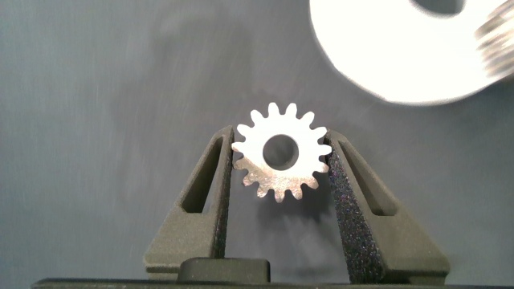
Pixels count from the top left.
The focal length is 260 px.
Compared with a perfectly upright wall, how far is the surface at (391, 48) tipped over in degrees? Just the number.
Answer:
84
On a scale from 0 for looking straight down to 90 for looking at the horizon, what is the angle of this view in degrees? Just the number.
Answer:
2
